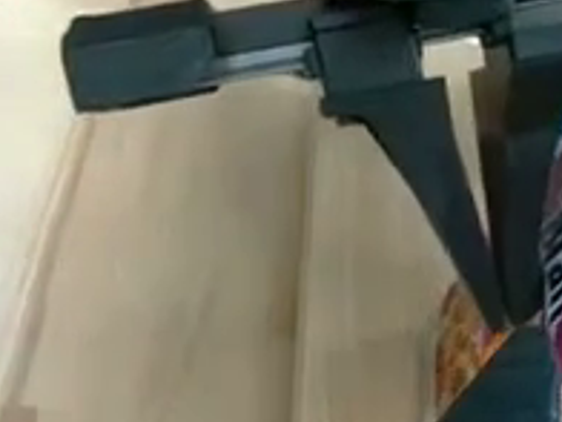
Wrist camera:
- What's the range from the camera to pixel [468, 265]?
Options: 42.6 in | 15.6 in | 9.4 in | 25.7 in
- 9.4 in
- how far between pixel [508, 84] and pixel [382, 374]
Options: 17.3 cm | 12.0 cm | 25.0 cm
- 12.0 cm
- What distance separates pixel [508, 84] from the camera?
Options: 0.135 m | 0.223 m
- 0.223 m
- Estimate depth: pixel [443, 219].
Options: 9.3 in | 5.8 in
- 9.3 in
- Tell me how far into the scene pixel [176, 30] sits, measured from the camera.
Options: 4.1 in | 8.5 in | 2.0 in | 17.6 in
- 8.5 in
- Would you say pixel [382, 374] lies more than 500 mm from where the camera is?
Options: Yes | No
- No
